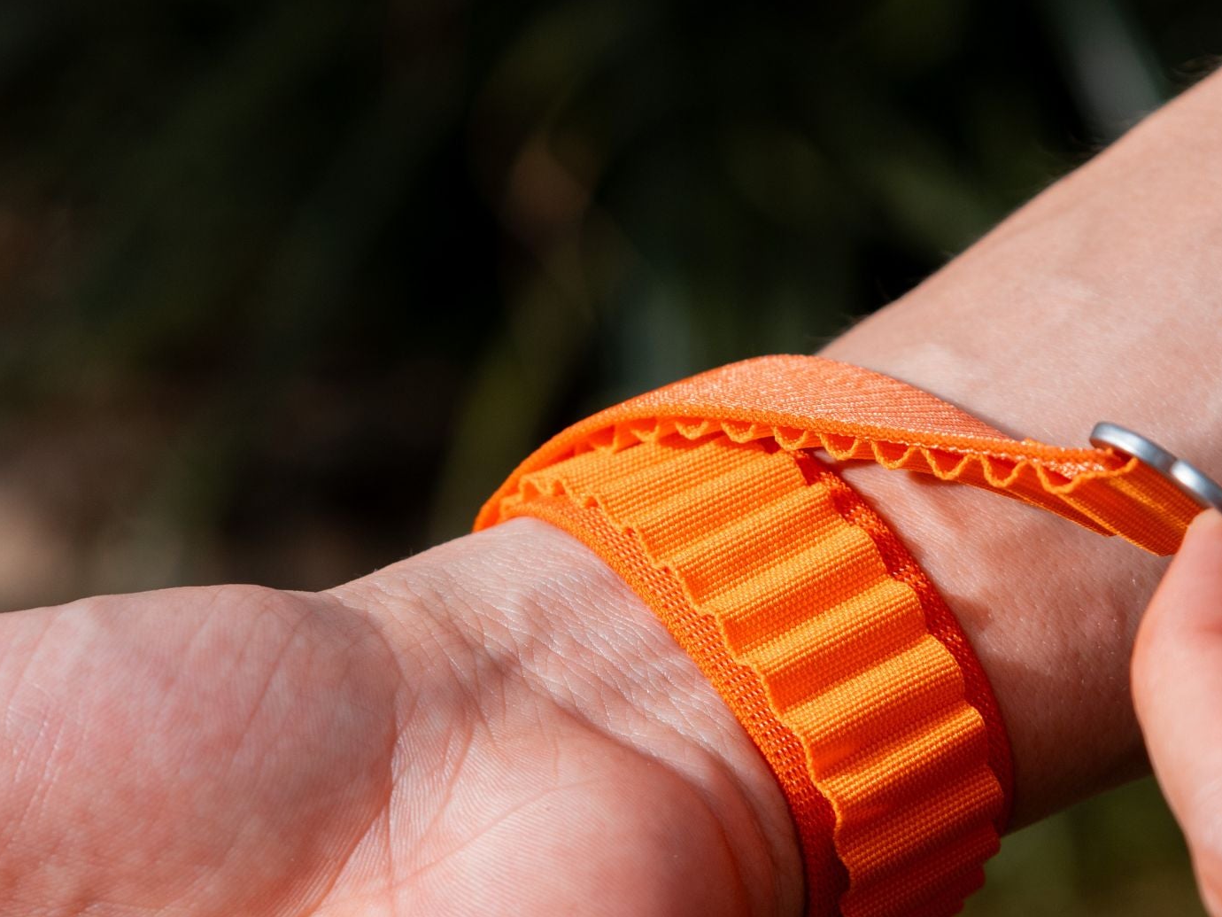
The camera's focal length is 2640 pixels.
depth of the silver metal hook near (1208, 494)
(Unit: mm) About 243mm from the camera.
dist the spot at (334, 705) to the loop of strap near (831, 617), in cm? Straight line: 5.1cm.
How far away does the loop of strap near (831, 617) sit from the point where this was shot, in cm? I'd estimate 27.1cm.
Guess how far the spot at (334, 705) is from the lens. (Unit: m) Estimated at 0.269m.
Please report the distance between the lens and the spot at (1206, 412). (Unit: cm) 27.9cm.
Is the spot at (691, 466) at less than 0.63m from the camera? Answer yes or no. Yes.
